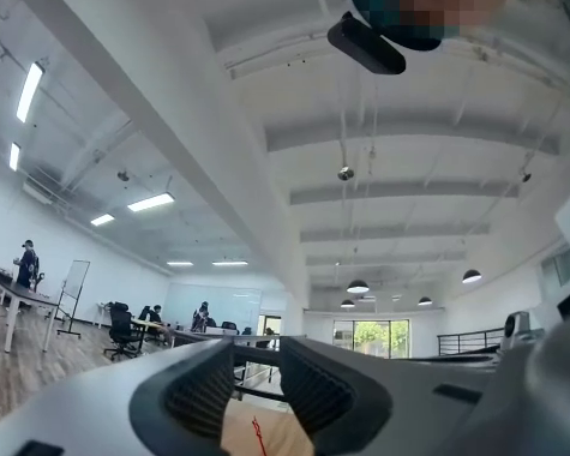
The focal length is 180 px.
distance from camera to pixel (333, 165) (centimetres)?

I'd say 305 cm.

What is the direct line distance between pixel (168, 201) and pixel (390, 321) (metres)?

It comes to 6.47 m.

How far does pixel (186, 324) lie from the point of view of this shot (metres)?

It's 4.54 m away.

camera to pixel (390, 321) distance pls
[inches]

Depth: 190 in.

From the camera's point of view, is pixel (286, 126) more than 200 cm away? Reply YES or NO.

YES

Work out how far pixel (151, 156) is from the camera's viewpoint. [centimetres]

I'd say 256 cm.

